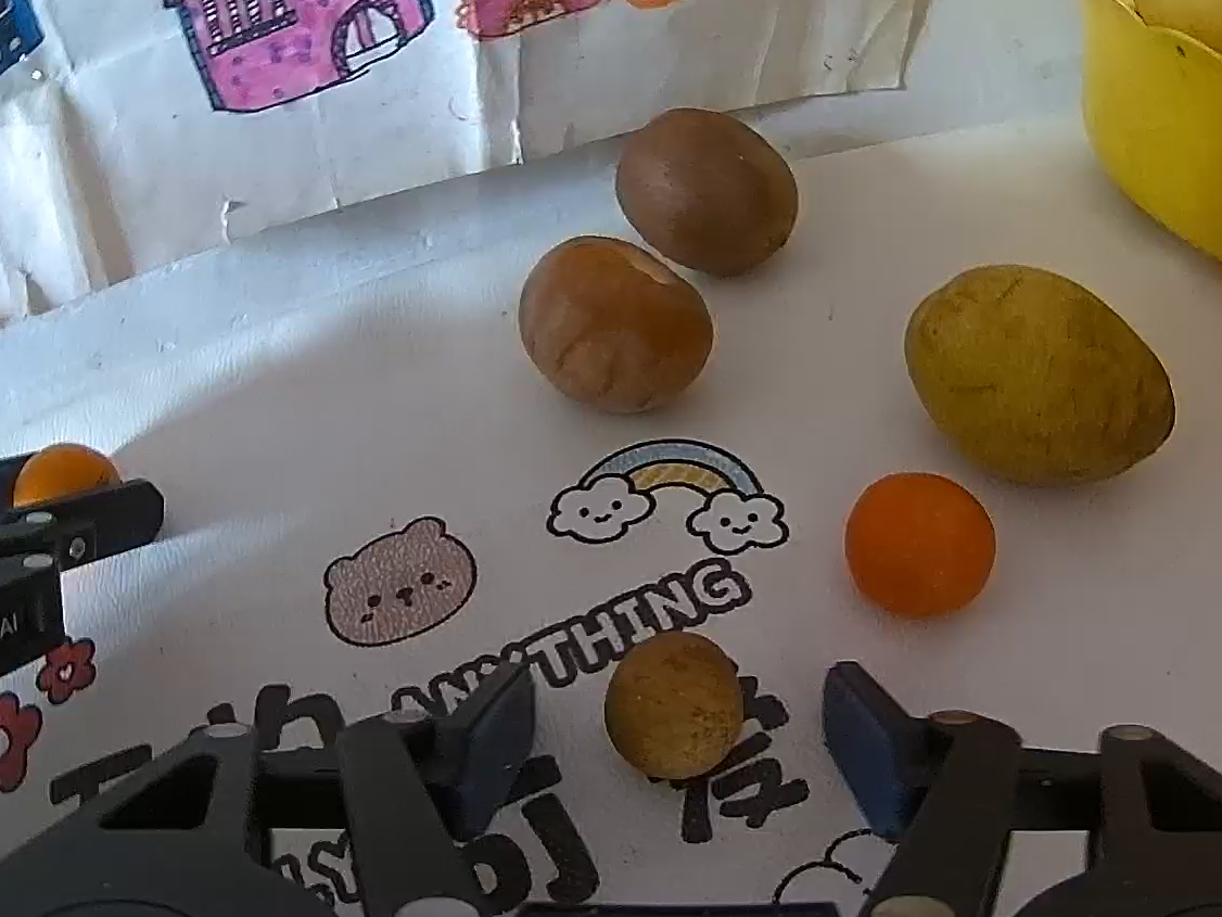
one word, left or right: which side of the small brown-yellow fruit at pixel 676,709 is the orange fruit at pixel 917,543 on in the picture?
right
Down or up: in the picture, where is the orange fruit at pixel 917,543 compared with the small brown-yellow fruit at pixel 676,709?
up
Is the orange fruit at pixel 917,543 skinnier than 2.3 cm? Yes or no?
no
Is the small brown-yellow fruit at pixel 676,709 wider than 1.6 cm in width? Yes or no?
yes
